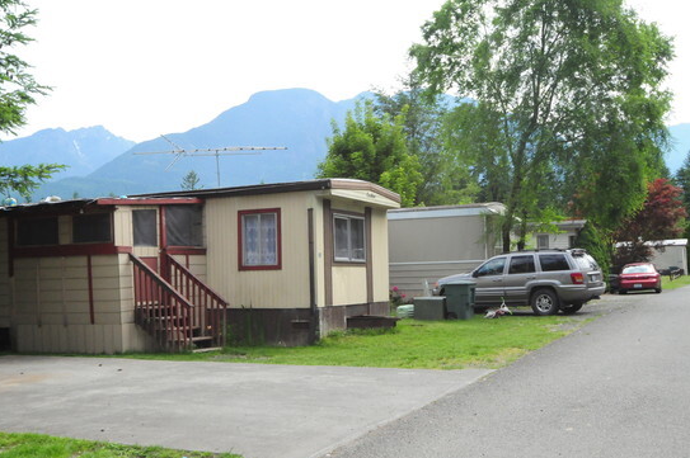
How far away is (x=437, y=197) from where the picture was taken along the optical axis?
5151cm

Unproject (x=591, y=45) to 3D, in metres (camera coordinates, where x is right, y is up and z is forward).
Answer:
(7.93, 5.93, 24.68)

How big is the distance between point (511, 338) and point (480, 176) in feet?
45.9

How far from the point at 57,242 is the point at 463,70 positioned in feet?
57.4

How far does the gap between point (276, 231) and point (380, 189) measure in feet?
11.2

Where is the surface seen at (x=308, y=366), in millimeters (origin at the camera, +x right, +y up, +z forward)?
(-564, -2100, 11497)

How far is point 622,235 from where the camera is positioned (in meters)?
45.2

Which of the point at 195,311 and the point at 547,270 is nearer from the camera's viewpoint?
the point at 195,311

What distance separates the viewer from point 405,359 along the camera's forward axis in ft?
39.1

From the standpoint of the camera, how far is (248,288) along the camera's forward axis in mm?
15940

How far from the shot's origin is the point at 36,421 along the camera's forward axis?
24.8 ft

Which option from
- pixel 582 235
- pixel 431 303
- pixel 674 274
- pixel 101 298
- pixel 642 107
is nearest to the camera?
pixel 101 298

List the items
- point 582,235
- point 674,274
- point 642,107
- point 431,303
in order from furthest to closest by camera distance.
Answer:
point 674,274 → point 582,235 → point 642,107 → point 431,303

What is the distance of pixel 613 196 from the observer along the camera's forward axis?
2539 cm

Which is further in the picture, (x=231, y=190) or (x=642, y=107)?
(x=642, y=107)

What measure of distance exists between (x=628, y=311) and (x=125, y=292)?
14221mm

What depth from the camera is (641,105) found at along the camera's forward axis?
2456cm

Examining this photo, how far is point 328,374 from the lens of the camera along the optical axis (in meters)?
10.4

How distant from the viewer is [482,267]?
21435 millimetres

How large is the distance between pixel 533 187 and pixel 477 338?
39.8ft

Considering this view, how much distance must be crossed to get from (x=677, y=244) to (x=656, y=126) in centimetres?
4147

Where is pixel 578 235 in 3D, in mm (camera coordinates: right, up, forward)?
(10361, -287, 33791)

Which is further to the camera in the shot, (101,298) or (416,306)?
(416,306)
